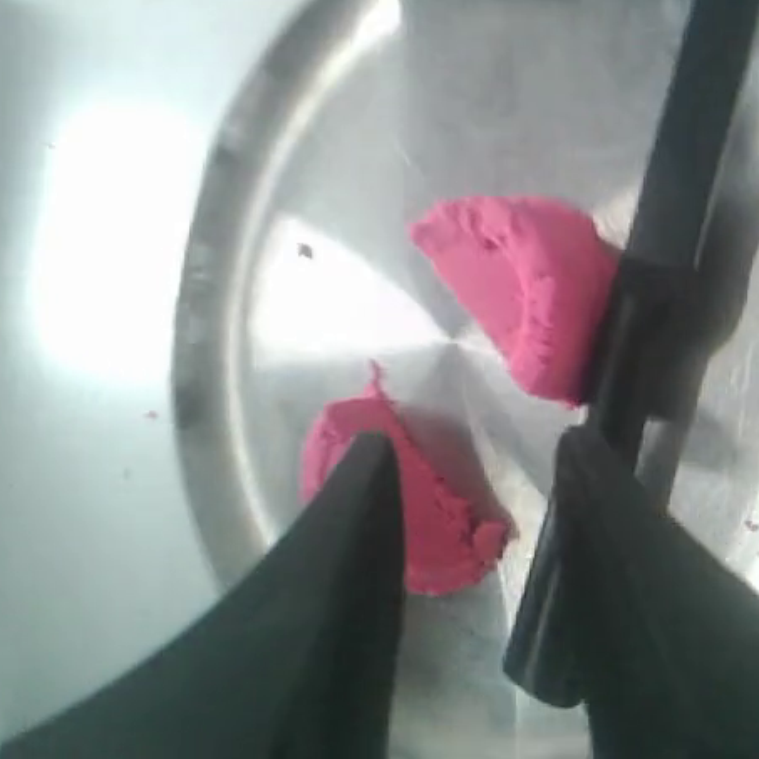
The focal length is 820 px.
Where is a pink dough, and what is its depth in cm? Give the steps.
Position in the image: (555, 289)
Opposite edges: (480, 324), (598, 238)
Apparent size = sqrt((598 - 480)^2 + (324 - 238)^2) = 146 px
True size ≈ 4.1 cm
Depth = focal length * true size / apparent size = 820 * 4.1 / 146 = 23.0 cm
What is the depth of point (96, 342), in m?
0.391
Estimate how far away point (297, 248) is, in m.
0.310
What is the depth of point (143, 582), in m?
0.345
